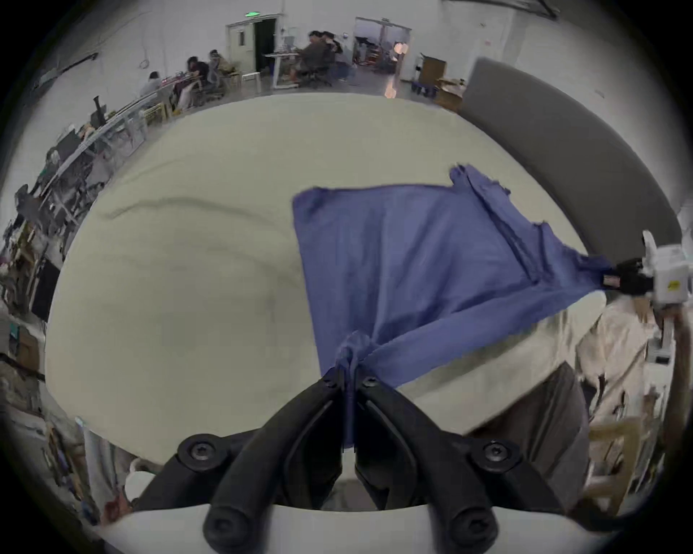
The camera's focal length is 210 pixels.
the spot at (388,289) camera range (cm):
22.0
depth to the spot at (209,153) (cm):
44.6
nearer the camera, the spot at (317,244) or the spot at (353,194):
spot at (317,244)
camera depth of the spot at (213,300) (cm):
24.9
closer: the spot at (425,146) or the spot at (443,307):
spot at (443,307)
